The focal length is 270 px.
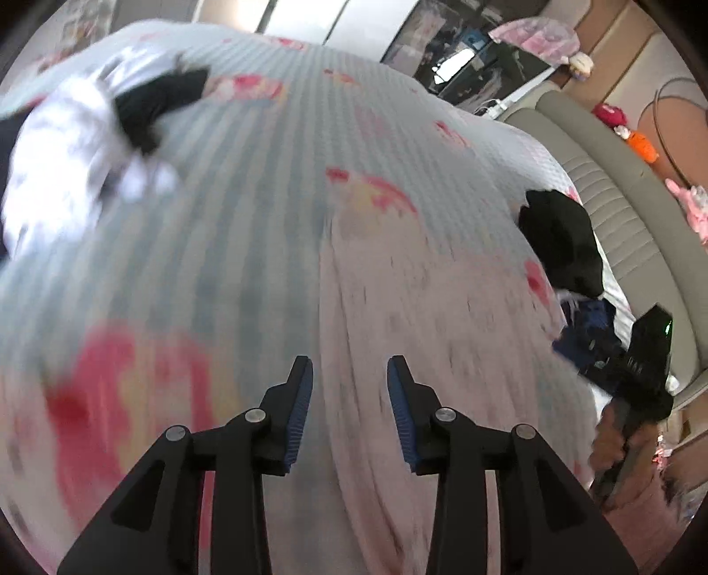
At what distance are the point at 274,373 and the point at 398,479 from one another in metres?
0.101

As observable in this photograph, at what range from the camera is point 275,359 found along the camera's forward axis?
6.00 inches

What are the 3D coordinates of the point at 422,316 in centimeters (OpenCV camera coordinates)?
(6.2, 1.8, 21.8)

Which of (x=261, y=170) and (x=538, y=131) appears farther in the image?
(x=538, y=131)

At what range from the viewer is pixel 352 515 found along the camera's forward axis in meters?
0.118

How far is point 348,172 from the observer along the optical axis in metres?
0.311

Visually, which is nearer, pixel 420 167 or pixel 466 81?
pixel 420 167

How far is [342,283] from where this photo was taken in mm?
201

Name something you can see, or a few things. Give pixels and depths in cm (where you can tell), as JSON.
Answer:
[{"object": "striped bedspread", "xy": [248, 186], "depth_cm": 22.9}, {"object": "pale pink garment", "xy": [425, 336], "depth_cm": 20.7}, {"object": "padded headboard", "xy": [620, 186]}]

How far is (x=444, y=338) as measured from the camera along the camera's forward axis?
0.706 feet

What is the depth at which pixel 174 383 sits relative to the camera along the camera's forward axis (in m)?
0.115

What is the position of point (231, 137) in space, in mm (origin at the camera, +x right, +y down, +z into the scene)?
(-134, -183, 260)

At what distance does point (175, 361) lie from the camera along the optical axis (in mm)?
122

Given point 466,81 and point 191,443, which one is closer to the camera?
point 191,443

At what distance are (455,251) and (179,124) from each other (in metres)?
0.372

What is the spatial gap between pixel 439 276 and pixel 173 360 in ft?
0.768

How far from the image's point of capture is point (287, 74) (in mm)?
459

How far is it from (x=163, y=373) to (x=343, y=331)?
0.376 ft
